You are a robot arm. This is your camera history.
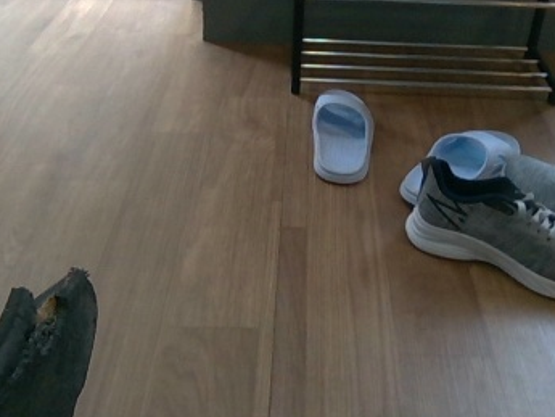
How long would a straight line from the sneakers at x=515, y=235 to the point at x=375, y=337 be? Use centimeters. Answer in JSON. {"estimate_cm": 20.8}
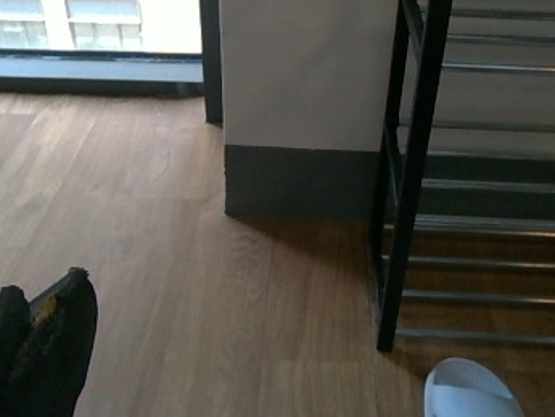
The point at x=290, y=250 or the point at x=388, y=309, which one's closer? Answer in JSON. {"estimate": "point at x=388, y=309"}
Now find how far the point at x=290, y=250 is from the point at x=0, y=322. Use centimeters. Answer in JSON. {"estimate_cm": 76.1}
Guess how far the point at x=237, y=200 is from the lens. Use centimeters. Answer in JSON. {"estimate_cm": 89.7}
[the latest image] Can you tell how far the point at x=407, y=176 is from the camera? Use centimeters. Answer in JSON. {"estimate_cm": 59.0}
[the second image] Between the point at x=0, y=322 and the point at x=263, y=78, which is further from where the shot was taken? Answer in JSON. {"estimate": "point at x=263, y=78"}
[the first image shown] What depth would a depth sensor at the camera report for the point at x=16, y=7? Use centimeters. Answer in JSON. {"estimate_cm": 157.1}
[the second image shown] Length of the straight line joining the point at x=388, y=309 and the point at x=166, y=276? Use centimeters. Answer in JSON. {"estimate_cm": 28.3}
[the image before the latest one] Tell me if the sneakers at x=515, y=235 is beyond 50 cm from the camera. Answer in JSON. {"estimate": true}
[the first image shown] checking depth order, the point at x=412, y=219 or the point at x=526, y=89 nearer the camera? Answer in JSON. {"estimate": "point at x=412, y=219"}
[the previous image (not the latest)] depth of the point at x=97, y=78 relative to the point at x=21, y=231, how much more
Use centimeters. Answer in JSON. {"estimate_cm": 36.5}
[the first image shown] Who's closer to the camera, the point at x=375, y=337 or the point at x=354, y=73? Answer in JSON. {"estimate": "point at x=375, y=337"}
